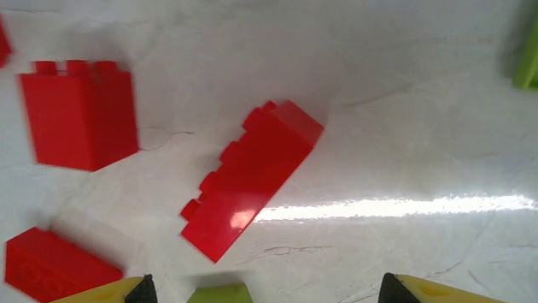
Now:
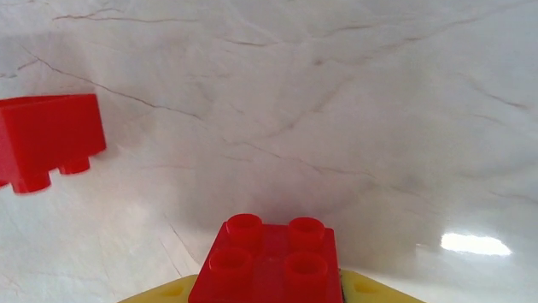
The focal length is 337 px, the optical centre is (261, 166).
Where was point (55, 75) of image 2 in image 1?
out of view
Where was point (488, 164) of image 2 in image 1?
out of view
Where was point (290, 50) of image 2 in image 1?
out of view
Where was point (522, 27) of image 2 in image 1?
out of view
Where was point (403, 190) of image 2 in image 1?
[178, 22]
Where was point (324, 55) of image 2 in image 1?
out of view
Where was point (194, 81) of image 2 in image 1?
out of view
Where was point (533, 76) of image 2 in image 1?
out of view
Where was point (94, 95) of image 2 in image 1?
out of view
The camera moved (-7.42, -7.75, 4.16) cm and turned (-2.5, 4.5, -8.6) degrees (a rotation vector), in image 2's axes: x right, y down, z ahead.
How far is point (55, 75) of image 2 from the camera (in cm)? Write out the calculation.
Same point in image 1: out of view, so can't triangulate
Estimated depth ≈ 11.0 cm
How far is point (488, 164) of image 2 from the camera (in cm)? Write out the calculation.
Same point in image 1: out of view, so can't triangulate
Estimated depth ≈ 8.4 cm
